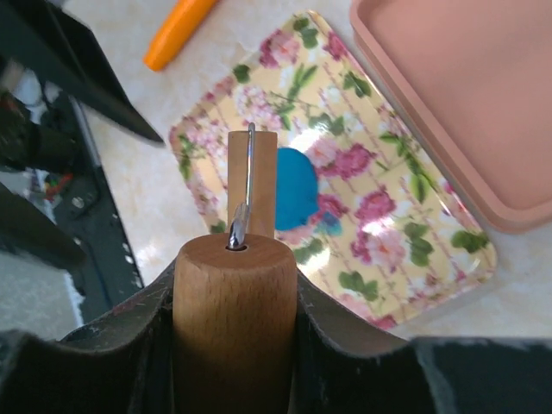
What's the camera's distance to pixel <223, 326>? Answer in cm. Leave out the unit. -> 8
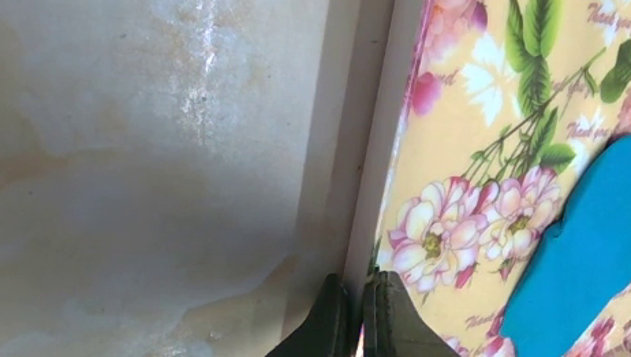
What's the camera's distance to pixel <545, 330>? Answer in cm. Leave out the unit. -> 22
